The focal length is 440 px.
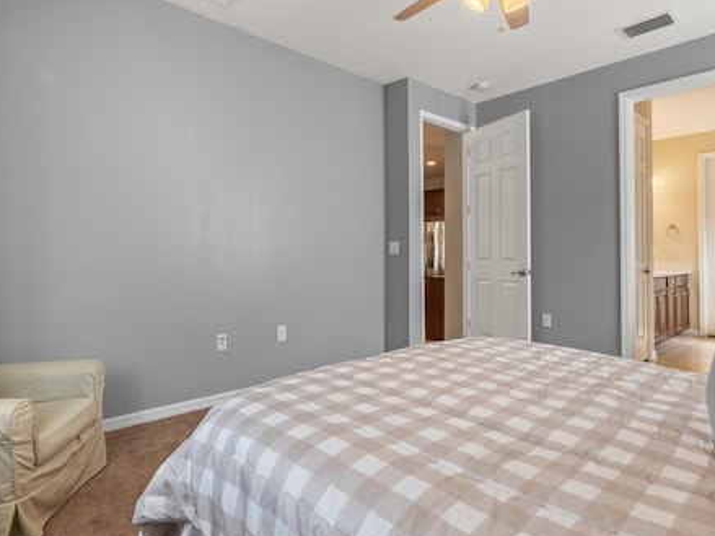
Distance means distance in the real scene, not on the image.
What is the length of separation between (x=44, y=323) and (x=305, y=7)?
249 cm

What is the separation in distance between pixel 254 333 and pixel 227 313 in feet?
0.91

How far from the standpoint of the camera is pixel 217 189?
3101 mm

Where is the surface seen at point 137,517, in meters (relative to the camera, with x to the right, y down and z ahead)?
(-0.59, 0.67, 1.22)

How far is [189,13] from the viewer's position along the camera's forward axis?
2939mm

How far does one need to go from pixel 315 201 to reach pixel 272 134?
63cm

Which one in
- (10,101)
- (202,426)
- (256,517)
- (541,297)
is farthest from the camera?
(541,297)

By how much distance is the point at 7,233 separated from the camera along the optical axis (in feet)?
7.64

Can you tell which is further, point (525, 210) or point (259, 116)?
point (525, 210)

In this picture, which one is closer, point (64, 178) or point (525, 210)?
point (64, 178)

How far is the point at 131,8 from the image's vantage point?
270cm

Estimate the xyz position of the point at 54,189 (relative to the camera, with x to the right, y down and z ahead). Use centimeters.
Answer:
(-170, -44, 246)

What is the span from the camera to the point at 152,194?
2.81 m

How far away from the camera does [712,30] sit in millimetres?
3172

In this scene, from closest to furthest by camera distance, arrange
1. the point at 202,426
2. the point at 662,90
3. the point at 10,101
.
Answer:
the point at 202,426 < the point at 10,101 < the point at 662,90

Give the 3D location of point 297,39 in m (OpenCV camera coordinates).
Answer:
(-0.46, -1.74, 3.32)

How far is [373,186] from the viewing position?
4.12 metres

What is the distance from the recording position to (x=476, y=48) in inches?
135

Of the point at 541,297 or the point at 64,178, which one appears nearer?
the point at 64,178

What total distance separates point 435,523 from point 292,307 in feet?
9.48

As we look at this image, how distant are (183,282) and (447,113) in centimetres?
301

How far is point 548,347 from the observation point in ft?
6.19

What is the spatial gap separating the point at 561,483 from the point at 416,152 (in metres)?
3.58
